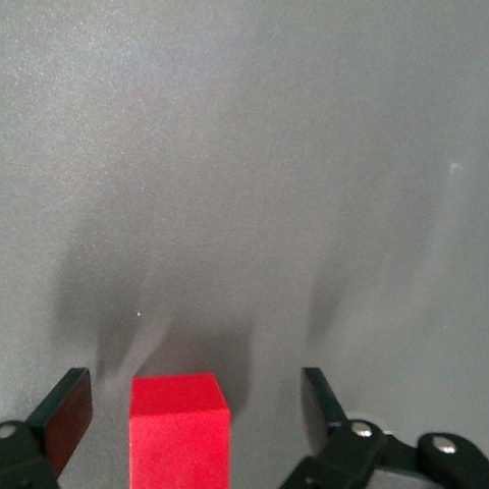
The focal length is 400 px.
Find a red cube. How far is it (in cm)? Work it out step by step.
Position in the image: (180, 418)
Endpoints: (129, 431), (228, 431)
Span in pixels = 228 - 129 = 99 px
Physical span ≈ 3.3 cm
Depth = focal length * physical span / span in pixels = 400 * 3.3 / 99 = 13.3 cm
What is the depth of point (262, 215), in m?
0.172
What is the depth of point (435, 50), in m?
0.181
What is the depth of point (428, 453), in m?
0.095
